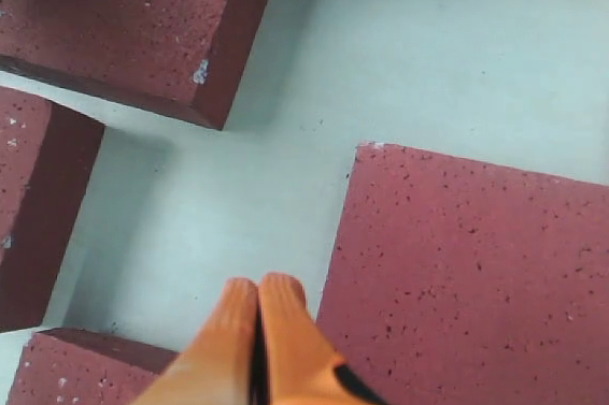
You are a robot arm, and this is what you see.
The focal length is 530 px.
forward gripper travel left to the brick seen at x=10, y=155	15.4 cm
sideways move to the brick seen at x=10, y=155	left: 12.5 cm
